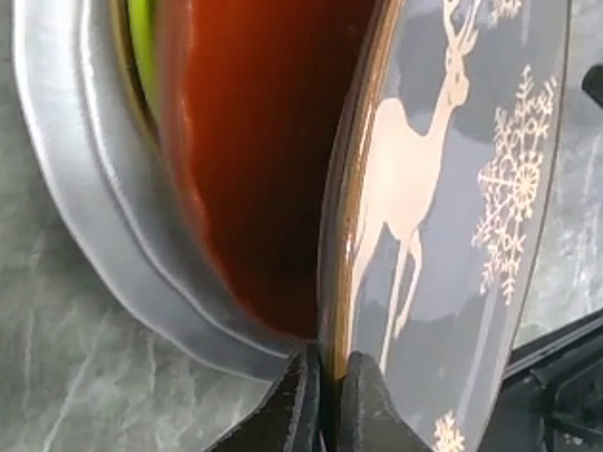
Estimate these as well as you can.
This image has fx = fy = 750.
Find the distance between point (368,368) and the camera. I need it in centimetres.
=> 12.9 cm.
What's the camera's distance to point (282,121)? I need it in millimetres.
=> 183 mm.
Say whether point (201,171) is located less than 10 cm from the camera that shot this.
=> No.
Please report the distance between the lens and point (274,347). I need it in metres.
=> 0.229 m.
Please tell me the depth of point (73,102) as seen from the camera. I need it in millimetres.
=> 184 mm.
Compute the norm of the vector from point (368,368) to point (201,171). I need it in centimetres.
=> 6.8 cm.
